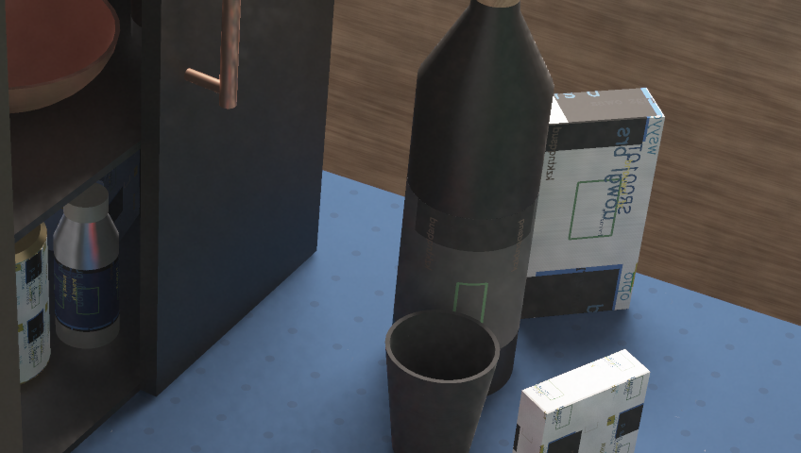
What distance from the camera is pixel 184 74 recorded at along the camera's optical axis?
1.239 m

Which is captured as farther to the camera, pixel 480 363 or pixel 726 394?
pixel 726 394

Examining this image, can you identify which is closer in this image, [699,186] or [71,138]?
[71,138]

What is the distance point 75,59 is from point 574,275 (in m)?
0.395

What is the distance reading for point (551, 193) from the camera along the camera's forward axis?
1.405m

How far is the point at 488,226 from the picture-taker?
51.32 inches

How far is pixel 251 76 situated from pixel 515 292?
0.227 metres

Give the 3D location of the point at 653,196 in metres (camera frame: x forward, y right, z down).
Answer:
(1.816, 0.227, -0.027)

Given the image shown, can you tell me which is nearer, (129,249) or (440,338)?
(440,338)

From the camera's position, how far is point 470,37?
1250 millimetres

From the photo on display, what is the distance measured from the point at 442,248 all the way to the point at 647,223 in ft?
1.812

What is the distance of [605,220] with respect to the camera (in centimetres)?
143.2

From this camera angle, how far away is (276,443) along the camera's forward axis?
1341mm

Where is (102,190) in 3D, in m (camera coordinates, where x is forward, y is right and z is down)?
(1.349, -0.199, -0.024)

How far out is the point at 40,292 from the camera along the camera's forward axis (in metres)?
1.325

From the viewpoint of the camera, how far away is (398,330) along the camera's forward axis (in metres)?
1.316

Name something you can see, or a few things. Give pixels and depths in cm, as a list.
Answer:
- cup [437,402]: 128.3 cm
- bottle [87,272]: 135.5 cm

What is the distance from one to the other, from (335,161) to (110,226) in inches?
24.09
